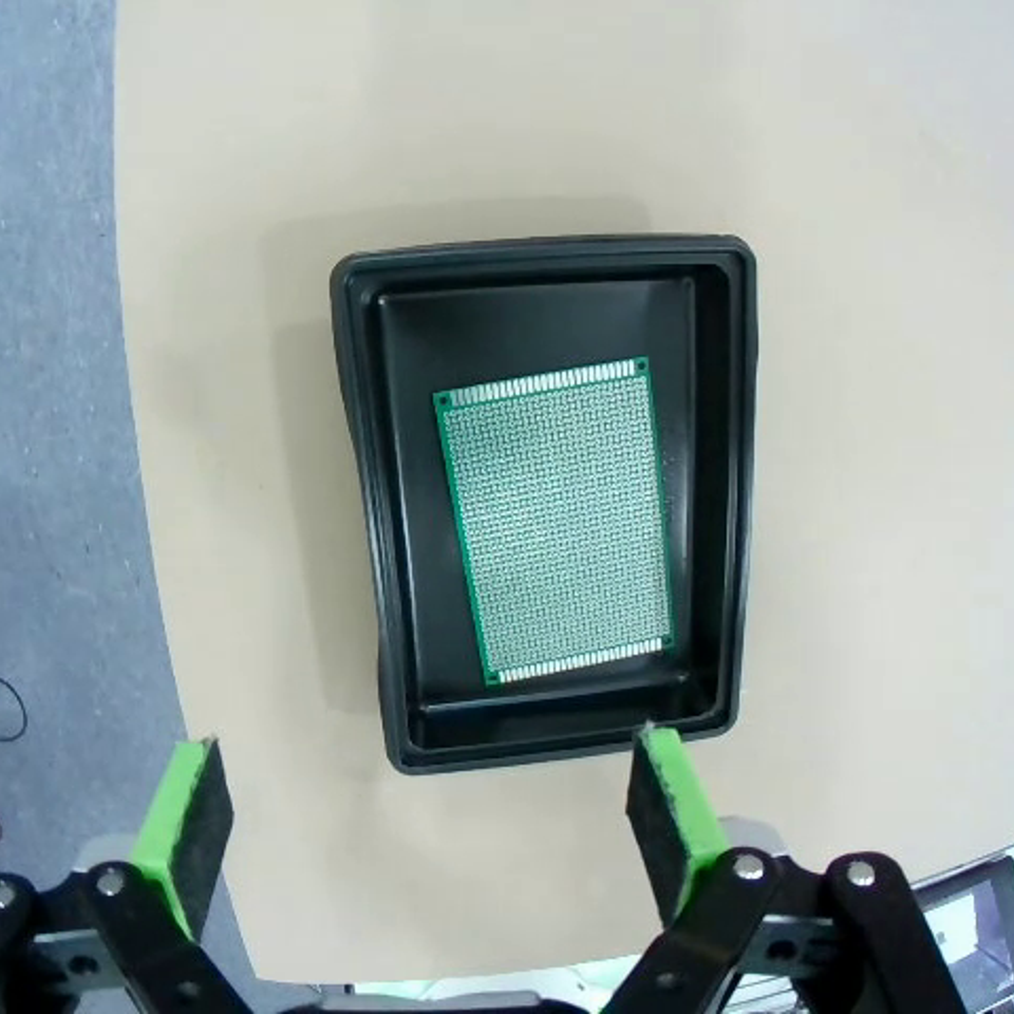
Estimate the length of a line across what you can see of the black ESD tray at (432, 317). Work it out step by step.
Real size ~ 13.3 cm
Opposite edges: (366, 516), (751, 477)
Size in the image = sqrt((751 - 366)**2 + (516 - 477)**2) = 387 px
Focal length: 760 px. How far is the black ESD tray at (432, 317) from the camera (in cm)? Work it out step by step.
Distance = focal length * real size / size in the image = 760 * 13.3 / 387 = 26.1 cm
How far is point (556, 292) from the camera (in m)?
0.26
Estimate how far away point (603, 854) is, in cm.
33.8
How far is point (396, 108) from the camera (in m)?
0.24
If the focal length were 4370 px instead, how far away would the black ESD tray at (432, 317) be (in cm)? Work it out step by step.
Distance = focal length * real size / size in the image = 4370 * 13.3 / 387 = 150.2 cm
